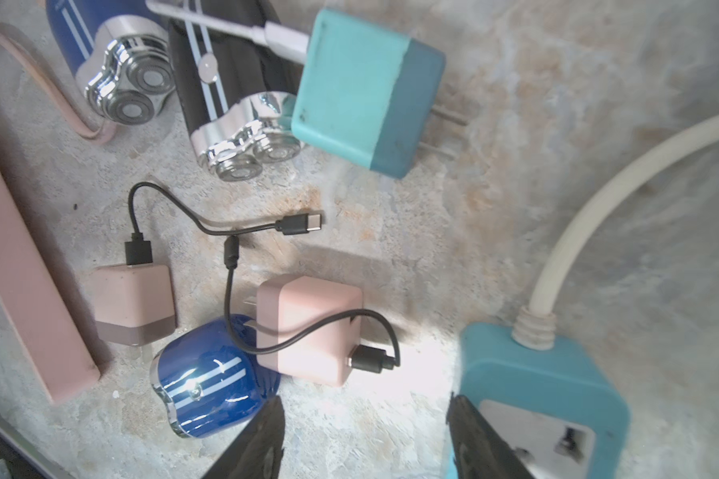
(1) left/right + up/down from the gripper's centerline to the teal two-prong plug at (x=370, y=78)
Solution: 0.1 cm to the right and 9.7 cm up
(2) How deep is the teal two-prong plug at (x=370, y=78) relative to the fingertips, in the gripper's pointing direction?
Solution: 4.2 cm
